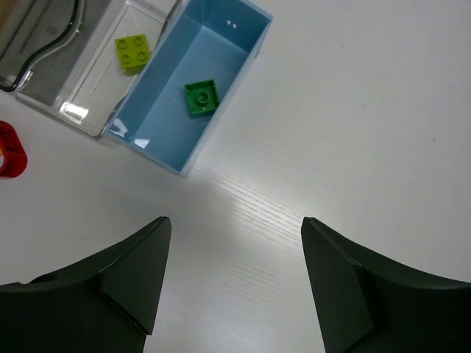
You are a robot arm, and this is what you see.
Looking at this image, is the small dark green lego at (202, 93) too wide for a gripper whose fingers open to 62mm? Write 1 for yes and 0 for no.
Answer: 0
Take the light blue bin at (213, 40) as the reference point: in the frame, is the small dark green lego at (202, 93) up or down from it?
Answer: down
